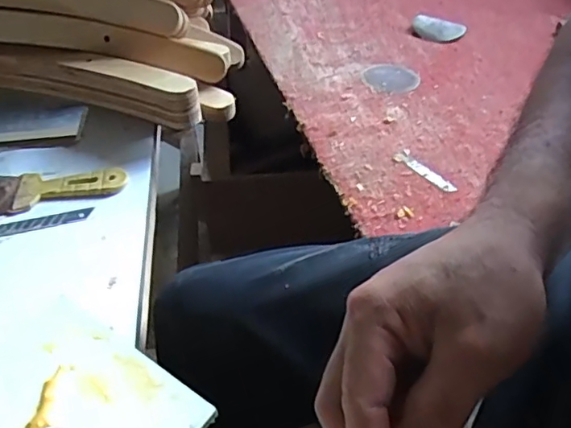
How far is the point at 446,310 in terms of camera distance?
0.238m

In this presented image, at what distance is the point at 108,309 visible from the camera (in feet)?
1.603

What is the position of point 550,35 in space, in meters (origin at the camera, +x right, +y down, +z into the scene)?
(0.504, -0.340, 1.078)

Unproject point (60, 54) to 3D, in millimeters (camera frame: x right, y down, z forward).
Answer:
(-277, -197, 679)

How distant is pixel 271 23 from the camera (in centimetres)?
107.7

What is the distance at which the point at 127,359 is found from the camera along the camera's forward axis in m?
0.444

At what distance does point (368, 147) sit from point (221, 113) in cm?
21.5

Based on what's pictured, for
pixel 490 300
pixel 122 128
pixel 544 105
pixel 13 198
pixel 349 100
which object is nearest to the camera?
pixel 490 300

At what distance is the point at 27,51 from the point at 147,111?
0.614 feet

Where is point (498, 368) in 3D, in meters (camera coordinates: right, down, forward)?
(0.085, 0.061, 0.231)

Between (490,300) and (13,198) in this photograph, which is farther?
(13,198)

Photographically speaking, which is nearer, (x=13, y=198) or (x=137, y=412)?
(x=137, y=412)

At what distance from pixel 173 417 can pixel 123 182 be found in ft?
0.952

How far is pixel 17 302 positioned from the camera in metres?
0.498

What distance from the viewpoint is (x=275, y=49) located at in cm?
100.6

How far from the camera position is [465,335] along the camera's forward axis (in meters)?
0.233

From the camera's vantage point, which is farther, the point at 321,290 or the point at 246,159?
the point at 246,159

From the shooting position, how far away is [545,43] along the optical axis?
1.040 metres

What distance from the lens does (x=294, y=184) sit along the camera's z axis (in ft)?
3.548

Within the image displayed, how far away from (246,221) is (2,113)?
1.501 m

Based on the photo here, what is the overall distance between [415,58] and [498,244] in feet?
2.622

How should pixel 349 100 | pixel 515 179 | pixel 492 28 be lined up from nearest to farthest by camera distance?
pixel 515 179, pixel 349 100, pixel 492 28

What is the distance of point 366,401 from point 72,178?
1.560 feet
